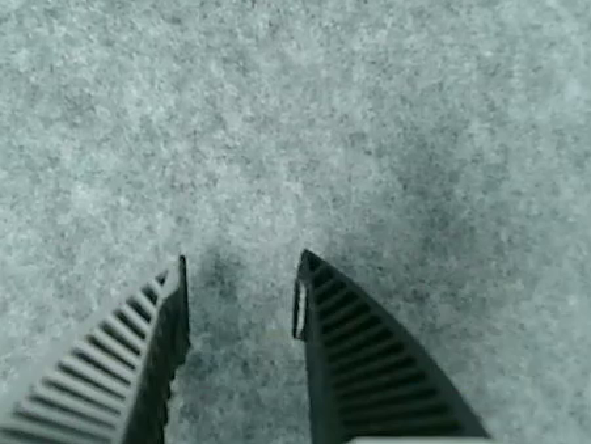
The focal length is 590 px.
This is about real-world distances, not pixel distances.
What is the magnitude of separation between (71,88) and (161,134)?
0.071ft

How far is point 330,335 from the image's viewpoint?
104mm

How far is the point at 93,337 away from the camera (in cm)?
9.9

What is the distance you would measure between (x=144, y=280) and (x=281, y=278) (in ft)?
0.115

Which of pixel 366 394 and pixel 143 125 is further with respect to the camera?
pixel 143 125

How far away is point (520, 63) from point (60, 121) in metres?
0.109

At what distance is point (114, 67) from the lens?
127 millimetres

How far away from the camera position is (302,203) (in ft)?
0.456

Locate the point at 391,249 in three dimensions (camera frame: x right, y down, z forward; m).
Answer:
(0.023, 0.007, 0.145)

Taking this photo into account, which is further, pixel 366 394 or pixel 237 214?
pixel 237 214

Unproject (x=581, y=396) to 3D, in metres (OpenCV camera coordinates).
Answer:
(0.072, 0.044, 0.161)

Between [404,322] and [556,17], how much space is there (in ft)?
0.273

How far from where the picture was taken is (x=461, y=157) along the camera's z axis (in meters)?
0.148

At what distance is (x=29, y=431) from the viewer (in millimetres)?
80

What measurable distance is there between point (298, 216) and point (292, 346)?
30mm

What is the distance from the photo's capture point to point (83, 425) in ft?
0.270

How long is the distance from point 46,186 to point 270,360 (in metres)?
0.064

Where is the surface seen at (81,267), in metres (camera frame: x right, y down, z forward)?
(-0.046, 0.010, 0.127)

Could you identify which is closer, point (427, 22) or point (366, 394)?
point (366, 394)

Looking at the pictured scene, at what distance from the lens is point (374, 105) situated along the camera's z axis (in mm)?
142

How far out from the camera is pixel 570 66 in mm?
153
